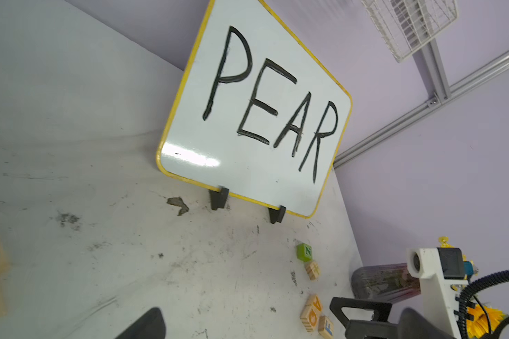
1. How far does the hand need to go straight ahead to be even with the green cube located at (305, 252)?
About 32.3 cm, forward only.
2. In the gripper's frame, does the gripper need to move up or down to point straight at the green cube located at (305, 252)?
Move the gripper down.
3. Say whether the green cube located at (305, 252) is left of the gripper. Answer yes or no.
No.
